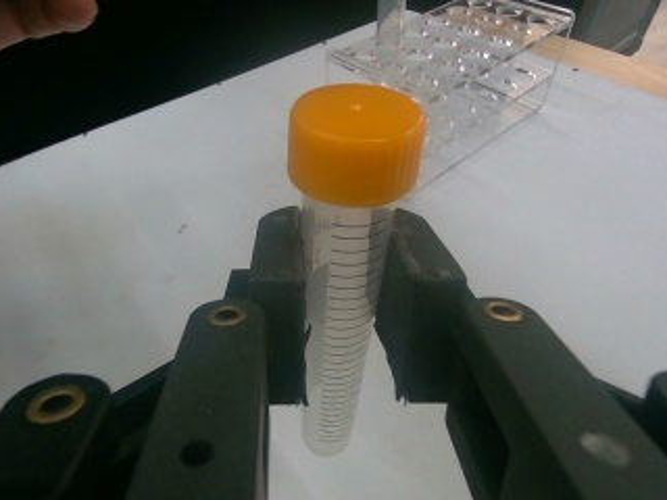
- does the point at (457, 119) sit further than 15 centimetres away from the lens
- yes
- depth from camera for the point at (82, 148)
Report lengths in cm.
- Maybe 34 centimetres.
- ok so the point at (111, 153) and the point at (576, 38), which one is further away from the camera in this shot
- It's the point at (576, 38).
- As seen in the photo, which lies farther from the camera: the point at (355, 234) or the point at (282, 169)?
- The point at (282, 169) is further away.
- distance the point at (82, 148) and the point at (355, 234)
Report lengths in cm.
- Looks like 33 centimetres.
- What distance separates the point at (105, 76) from the camera (cm)?
- Looks like 84 centimetres.
